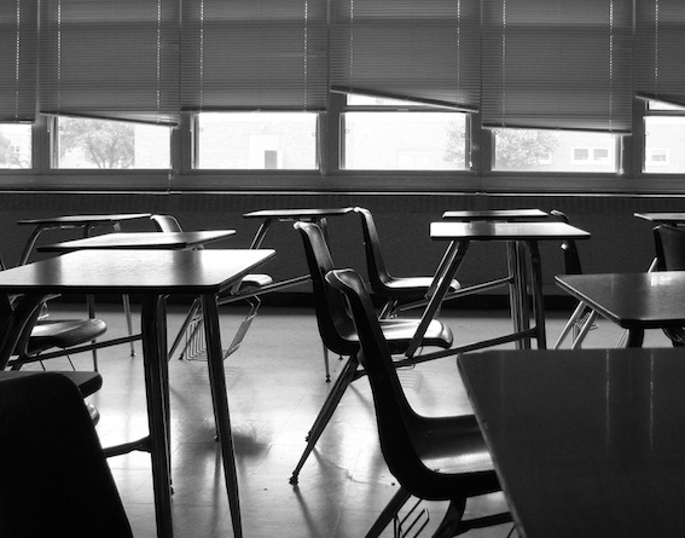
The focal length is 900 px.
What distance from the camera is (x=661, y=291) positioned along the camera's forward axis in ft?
6.50

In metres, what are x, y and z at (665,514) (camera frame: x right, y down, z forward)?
(0.23, 0.18, 0.65)

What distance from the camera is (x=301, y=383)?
170 inches

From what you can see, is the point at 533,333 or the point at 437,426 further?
the point at 533,333

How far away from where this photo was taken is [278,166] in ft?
24.0

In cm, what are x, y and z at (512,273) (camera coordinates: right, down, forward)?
(84, 2, 442)

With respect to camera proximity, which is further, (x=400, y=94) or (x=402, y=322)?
(x=400, y=94)

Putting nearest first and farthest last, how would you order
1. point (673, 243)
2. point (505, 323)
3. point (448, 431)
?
1. point (448, 431)
2. point (673, 243)
3. point (505, 323)

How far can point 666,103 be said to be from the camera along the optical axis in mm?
6944

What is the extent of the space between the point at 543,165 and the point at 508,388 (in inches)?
246

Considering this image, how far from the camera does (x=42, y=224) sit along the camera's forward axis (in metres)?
5.52

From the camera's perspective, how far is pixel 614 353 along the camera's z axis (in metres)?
1.28

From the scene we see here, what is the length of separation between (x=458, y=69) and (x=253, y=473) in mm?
4759

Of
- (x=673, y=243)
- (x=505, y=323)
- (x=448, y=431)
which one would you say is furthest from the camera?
(x=505, y=323)

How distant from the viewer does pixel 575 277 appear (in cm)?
226

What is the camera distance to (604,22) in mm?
6928

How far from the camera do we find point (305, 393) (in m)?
4.11

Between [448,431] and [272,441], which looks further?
[272,441]

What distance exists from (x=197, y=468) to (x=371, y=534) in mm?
1303

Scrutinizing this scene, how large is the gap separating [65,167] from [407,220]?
2937 millimetres

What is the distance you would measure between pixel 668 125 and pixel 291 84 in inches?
118

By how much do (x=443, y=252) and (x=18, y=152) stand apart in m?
3.68

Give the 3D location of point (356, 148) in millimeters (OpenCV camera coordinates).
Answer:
(117, -975, 7271)
